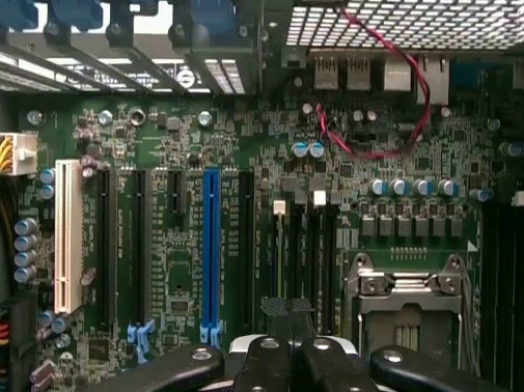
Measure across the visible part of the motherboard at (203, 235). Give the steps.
Physical size ≈ 27.1 cm
Endpoints: (19, 250), (481, 213)
Size in the image = √((481 - 19)² + (250 - 213)²) = 463 px
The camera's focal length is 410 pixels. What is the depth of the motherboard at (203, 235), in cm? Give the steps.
Depth = focal length · physical size / size in the image = 410 · 27.1 / 463 = 24.0 cm
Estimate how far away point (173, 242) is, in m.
0.242
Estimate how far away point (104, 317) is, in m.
0.233
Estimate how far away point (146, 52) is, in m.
0.147
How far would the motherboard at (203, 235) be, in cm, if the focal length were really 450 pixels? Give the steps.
Depth = focal length · physical size / size in the image = 450 · 27.1 / 463 = 26.3 cm
